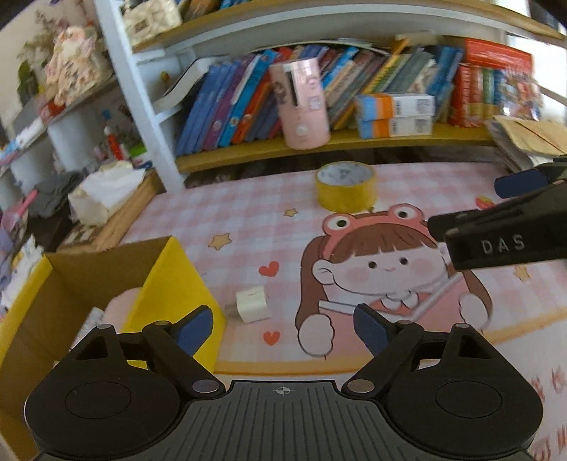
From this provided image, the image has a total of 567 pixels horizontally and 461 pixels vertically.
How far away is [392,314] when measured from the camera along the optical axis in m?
0.231

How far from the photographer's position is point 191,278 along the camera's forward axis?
0.207 m

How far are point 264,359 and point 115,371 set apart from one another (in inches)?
7.19

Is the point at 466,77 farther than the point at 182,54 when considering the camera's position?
No

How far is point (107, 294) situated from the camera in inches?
10.23

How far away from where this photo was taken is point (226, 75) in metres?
0.443

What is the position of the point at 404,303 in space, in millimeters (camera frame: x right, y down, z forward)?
(118, 58, 236)

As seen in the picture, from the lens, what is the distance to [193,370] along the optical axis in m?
0.066

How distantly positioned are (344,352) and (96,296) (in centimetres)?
29.9

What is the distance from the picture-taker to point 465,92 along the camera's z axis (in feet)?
1.262

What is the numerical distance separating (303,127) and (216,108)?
0.208 meters

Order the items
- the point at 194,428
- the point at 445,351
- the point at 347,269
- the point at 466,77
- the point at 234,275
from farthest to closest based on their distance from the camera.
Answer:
the point at 466,77
the point at 234,275
the point at 347,269
the point at 445,351
the point at 194,428

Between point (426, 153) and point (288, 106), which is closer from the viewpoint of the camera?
point (288, 106)

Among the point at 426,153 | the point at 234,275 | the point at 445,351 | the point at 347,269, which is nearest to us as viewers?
the point at 445,351

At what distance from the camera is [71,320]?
0.874 ft

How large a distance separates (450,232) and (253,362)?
0.642ft

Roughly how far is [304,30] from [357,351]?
664 mm

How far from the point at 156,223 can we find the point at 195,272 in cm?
29.1

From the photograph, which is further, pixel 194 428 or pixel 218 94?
pixel 218 94

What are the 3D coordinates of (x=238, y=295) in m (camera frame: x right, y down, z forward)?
(-0.045, 0.050, 0.253)

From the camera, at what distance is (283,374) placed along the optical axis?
0.211 metres

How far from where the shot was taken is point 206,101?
1.578 ft

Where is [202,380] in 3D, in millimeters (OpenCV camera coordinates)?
(-22, 37, 62)
